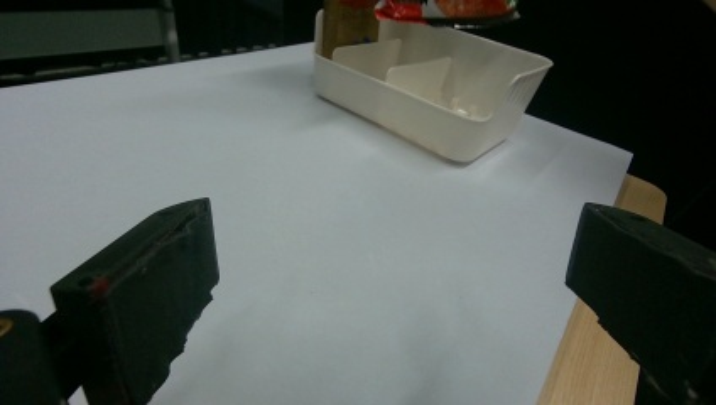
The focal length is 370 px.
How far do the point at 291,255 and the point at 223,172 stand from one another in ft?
0.35

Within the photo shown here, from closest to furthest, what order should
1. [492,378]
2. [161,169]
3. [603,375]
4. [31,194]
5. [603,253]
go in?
1. [603,253]
2. [492,378]
3. [603,375]
4. [31,194]
5. [161,169]

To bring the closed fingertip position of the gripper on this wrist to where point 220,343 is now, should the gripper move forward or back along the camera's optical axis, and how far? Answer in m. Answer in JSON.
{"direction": "forward", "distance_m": 0.068}

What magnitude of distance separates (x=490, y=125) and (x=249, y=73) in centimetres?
31.4

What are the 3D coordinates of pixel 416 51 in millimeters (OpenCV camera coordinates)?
(73, -192, 463)

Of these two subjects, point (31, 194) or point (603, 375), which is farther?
point (31, 194)

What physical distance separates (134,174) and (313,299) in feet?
0.58

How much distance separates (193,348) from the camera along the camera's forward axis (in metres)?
0.18

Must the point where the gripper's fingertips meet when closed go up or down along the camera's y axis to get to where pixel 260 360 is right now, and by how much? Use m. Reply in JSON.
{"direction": "down", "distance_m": 0.069}

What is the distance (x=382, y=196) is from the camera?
30.1 cm

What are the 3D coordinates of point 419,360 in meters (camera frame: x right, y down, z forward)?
(0.032, 0.082, 0.191)

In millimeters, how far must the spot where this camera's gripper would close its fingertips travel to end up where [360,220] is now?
161

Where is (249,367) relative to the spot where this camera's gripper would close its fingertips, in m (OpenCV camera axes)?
(-0.062, 0.071, 0.061)

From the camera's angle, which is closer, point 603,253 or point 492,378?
point 603,253

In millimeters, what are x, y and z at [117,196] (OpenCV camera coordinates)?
(-169, -5, 255)

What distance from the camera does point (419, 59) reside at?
0.47 m

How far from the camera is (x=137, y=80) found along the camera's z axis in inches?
16.13

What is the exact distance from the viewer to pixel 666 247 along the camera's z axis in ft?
0.23

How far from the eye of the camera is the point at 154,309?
6.6cm

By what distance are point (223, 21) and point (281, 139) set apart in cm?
223.9

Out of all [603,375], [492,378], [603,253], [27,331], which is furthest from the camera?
[603,375]

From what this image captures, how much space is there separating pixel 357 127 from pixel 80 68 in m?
2.09

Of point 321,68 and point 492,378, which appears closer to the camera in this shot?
point 492,378

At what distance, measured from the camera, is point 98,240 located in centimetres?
22.1

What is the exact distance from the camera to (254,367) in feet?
0.57

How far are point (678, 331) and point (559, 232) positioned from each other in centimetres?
26.0

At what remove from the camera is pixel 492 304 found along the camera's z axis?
0.23 meters
